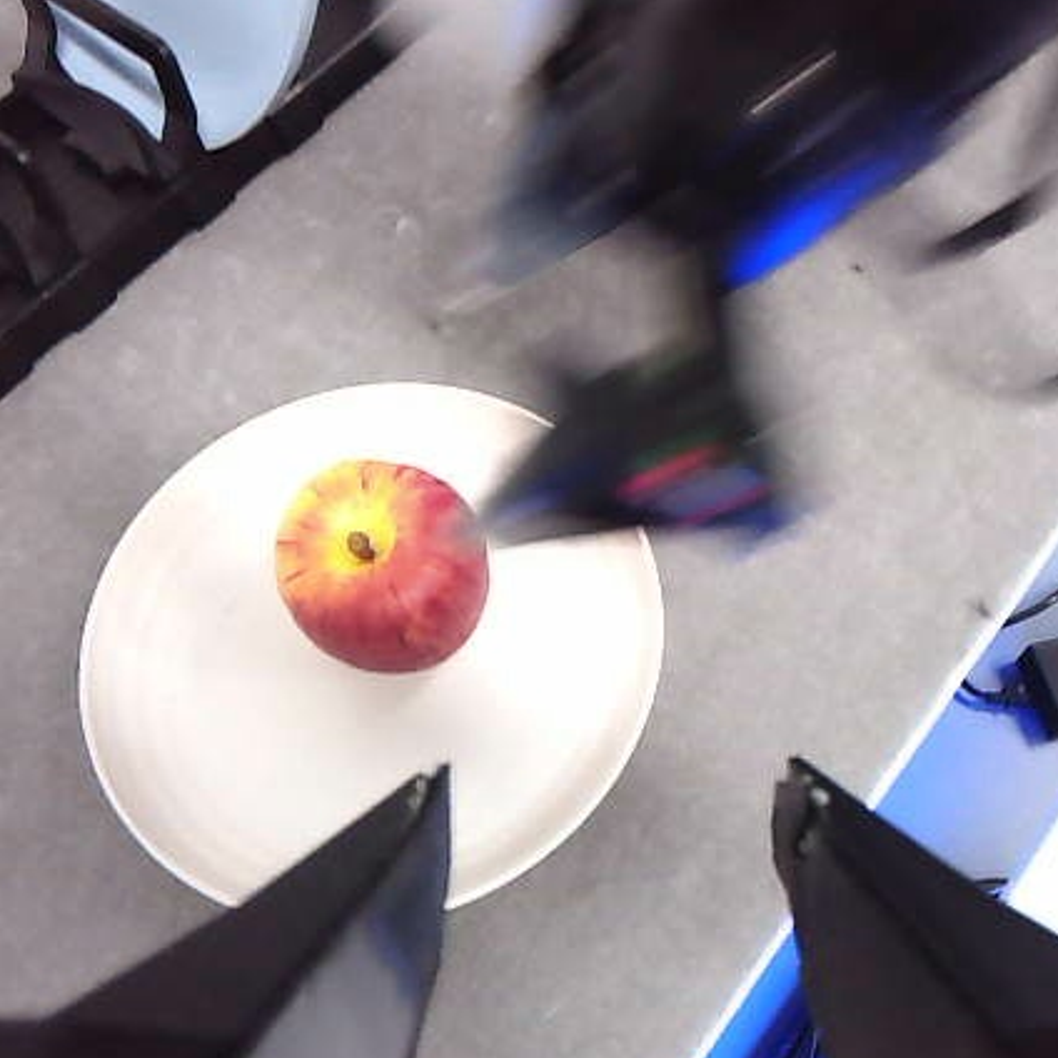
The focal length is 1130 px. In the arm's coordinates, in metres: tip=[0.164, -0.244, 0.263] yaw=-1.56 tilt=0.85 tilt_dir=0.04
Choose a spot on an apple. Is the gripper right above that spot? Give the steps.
Apple: pixel (383, 580)
Spot straight below the gripper: (649, 1041)
Gap right in the image: about -0.078 m
Gap up in the image: about 0.123 m
Image right, in the arm's axes = (cos(yaw), sin(yaw)) = (cos(-1.56), sin(-1.56)) = (0.011, -1.000)
Image up, in the arm's axes = (-sin(yaw), cos(yaw)) = (1.000, 0.011)
Move = gap right * image right + gap up * image up = -0.078 * (0.011, -1.000) + 0.123 * (1.000, 0.011) = (0.122, 0.079) m
Goal = tip + move = (0.164, -0.244) + (0.122, 0.079) = (0.286, -0.165) m
Distance to move = sqrt(0.122^2 + 0.079^2) = 0.145 m
Lined up (within 0.02 m)? 0.145 >= 0.02, so no
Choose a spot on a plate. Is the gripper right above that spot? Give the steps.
Plate: pixel (238, 744)
Spot straight below the gripper: (649, 1041)
Gap right in the image: about -0.141 m
Gap up in the image: about 0.096 m
Image right, in the arm's axes = (cos(yaw), sin(yaw)) = (cos(-1.56), sin(-1.56)) = (0.011, -1.000)
Image up, in the arm's axes = (-sin(yaw), cos(yaw)) = (1.000, 0.011)
Move = gap right * image right + gap up * image up = -0.141 * (0.011, -1.000) + 0.096 * (1.000, 0.011) = (0.094, 0.142) m
Goal = tip + move = (0.164, -0.244) + (0.094, 0.142) = (0.258, -0.102) m
Distance to move = sqrt(0.094^2 + 0.142^2) = 0.170 m
Lined up (within 0.02 m)? 0.170 >= 0.02, so no
